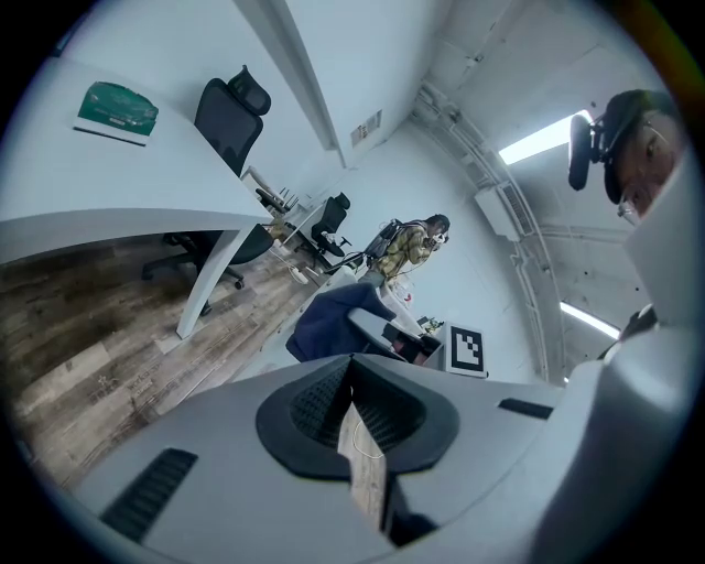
Given the cloth at (325,325) and point (449,253), return the one closer to the camera. Reply in plain English.
For the cloth at (325,325) versus point (449,253), closer to the camera is the cloth at (325,325).
From the camera, how far is point (297,148)? A rough figure will do. Reply in plain English.
The distance between the lens and point (297,148) is 5 ft.
Which of the two, point (356,430) or point (278,391), is further from the camera? Reply in plain English.
Out of point (356,430) and point (278,391), the one further from the camera is point (356,430).
